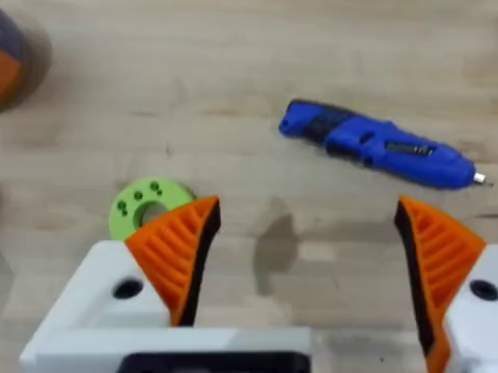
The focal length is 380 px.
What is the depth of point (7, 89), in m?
0.414
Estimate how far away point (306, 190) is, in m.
0.414
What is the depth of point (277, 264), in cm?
39.9
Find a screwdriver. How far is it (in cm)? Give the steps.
Pixel: (380, 146)
Endpoints: (285, 113), (485, 180)
Size in pixels = √((485 - 285)² + (180 - 113)²) = 211 px
Actual size ≈ 23.0 cm
Depth = focal length · actual size / size in pixels = 380 · 23.0 / 211 = 41.4 cm
